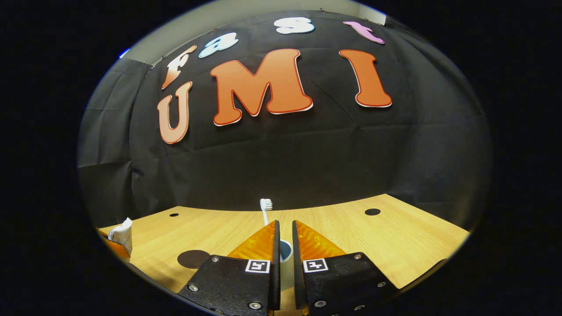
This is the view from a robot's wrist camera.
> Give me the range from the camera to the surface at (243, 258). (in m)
0.068
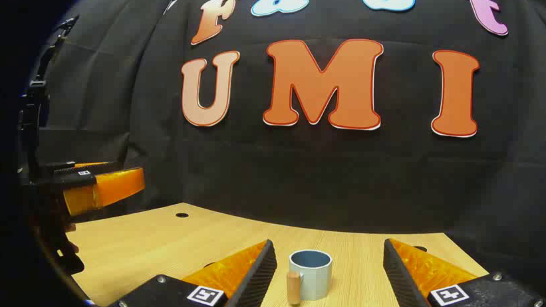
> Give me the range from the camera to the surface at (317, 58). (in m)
0.569
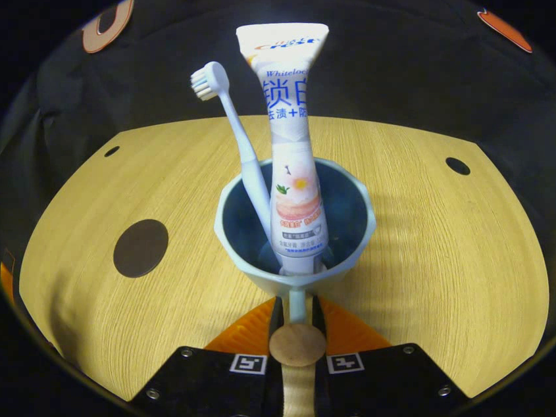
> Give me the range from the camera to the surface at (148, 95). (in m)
0.409
